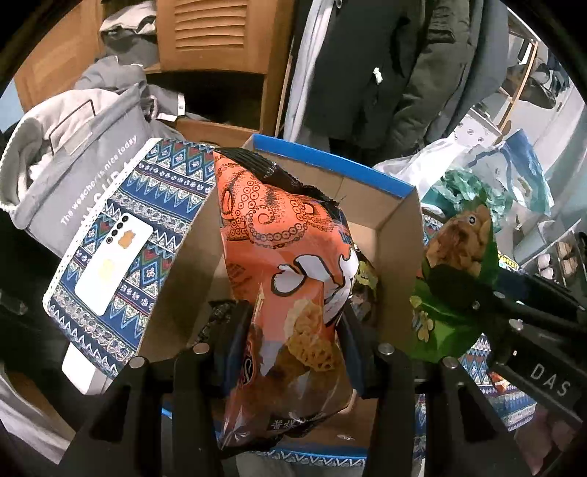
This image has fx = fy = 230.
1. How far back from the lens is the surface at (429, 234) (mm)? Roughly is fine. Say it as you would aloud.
Three hundred forty-one millimetres
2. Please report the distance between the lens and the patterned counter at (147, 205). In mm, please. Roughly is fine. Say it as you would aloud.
Three hundred seven millimetres
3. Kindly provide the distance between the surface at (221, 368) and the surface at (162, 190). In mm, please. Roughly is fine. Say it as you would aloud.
Three hundred fifty millimetres
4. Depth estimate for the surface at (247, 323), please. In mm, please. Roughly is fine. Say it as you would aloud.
Ninety-one millimetres
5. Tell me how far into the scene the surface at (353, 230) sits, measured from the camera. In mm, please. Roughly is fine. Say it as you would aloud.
Three hundred forty millimetres
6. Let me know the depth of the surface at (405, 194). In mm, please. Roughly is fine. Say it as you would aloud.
Two hundred sixty-five millimetres
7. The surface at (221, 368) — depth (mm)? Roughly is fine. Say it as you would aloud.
Sixty-seven millimetres
